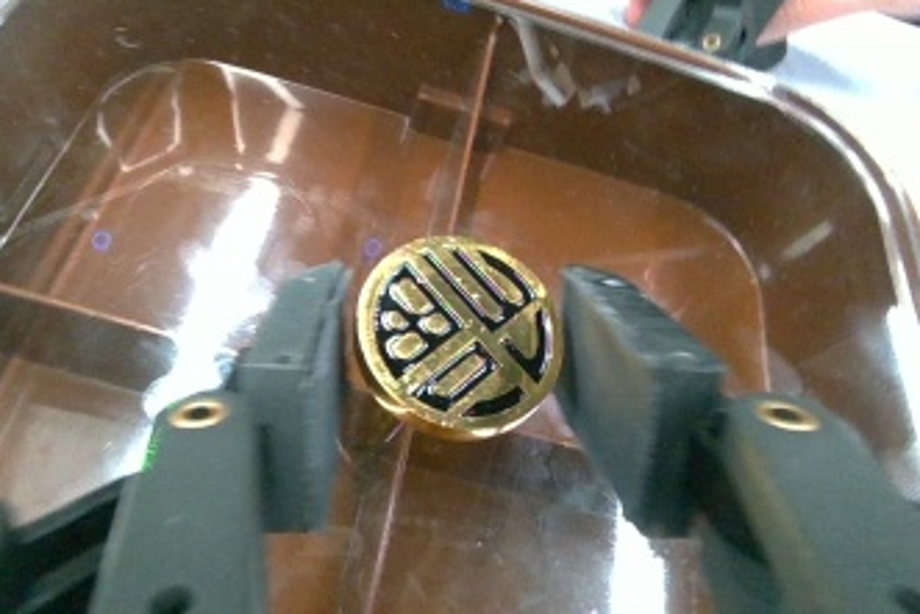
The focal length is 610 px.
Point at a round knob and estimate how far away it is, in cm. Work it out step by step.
Position in the image: (457, 334)
Edges: (357, 337), (557, 337)
Apparent span = 557 - 357 = 200 px
True span ≈ 3.1 cm
Distance from the camera = focal length × true span / apparent span = 610 × 3.1 / 200 = 9.5 cm
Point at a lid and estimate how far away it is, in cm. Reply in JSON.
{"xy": [159, 226], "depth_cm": 18.8}
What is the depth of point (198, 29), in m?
0.21
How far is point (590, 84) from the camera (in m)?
0.20
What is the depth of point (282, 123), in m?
0.21
